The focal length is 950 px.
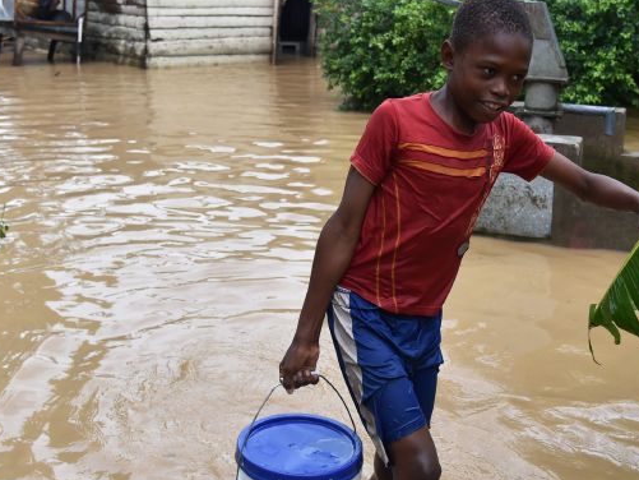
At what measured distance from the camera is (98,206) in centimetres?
727

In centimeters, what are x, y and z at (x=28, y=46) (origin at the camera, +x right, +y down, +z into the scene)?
(-612, -407, 1988)

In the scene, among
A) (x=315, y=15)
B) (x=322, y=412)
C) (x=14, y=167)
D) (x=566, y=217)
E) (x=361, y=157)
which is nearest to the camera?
(x=361, y=157)

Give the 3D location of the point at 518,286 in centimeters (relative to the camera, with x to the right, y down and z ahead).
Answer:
(122, 29, 587)

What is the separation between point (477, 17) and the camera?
2.57 m

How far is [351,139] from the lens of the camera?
33.5 ft

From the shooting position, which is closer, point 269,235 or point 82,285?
point 82,285

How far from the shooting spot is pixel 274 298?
18.1ft

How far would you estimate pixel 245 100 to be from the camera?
43.3 ft

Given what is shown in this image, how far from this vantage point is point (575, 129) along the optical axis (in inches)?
331

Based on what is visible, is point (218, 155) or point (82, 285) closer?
point (82, 285)

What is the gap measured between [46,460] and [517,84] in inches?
91.6

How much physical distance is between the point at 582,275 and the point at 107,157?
15.9 feet

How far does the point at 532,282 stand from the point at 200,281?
2.06 m

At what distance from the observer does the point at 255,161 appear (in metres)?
9.07

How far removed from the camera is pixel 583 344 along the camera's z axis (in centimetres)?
500

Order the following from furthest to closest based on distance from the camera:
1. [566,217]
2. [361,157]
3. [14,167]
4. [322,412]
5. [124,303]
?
[14,167] → [566,217] → [124,303] → [322,412] → [361,157]

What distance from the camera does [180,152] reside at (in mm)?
9417

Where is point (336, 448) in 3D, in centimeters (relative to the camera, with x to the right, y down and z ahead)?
(5, 63, 291)

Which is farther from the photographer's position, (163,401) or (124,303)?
(124,303)

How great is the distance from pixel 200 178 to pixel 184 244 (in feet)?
6.47

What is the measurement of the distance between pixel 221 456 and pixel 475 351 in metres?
1.64

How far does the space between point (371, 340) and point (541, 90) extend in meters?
4.53
